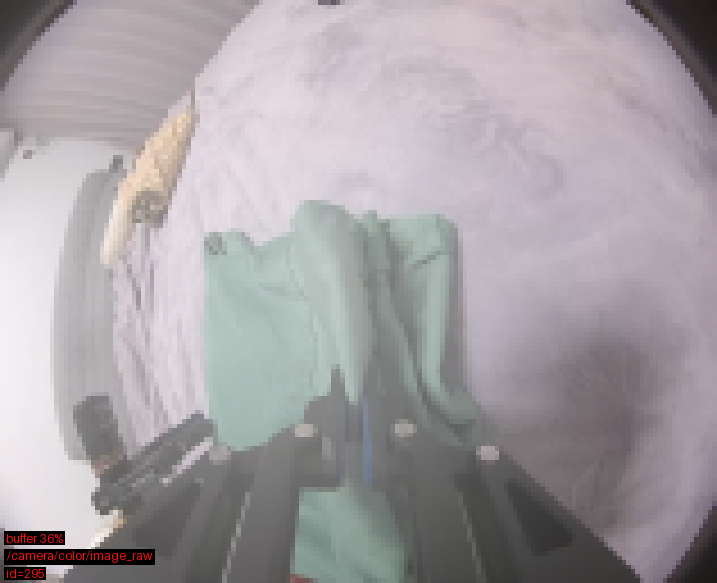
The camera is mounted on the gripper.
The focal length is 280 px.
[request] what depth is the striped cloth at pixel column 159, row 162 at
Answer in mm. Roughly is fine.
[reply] 552 mm
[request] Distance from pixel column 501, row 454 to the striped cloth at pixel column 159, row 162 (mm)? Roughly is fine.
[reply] 880 mm
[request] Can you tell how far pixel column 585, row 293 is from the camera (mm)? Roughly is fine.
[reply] 109 mm
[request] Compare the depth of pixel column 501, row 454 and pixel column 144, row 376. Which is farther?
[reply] pixel column 144, row 376
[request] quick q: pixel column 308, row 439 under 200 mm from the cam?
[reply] yes
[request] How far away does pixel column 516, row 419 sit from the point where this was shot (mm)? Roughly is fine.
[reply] 129 mm
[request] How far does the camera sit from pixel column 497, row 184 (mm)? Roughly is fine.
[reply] 145 mm
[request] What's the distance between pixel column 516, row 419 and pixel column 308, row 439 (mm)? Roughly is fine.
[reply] 120 mm
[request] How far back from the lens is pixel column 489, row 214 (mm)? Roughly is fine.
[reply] 148 mm
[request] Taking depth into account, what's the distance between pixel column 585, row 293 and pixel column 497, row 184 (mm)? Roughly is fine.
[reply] 85 mm
